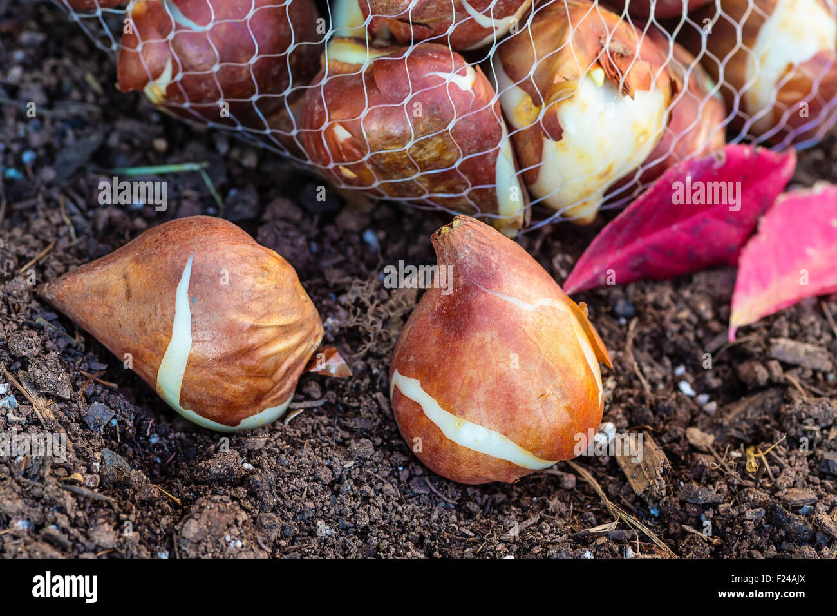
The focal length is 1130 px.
* **depth of the fallen leaf on soil located at 687,219:** 230 mm
* **the twig on soil located at 619,510 camera distance:** 202 mm
* **foreground pick, pixel 767,385 vs pixel 137,497:** Pixel 137,497
* **estimated depth of pixel 642,515:** 203 mm
* **estimated 3D distance, the twig on soil located at 619,510 to the fallen leaf on soil located at 687,219:** 64 mm
* **depth to pixel 353,44:** 210 mm
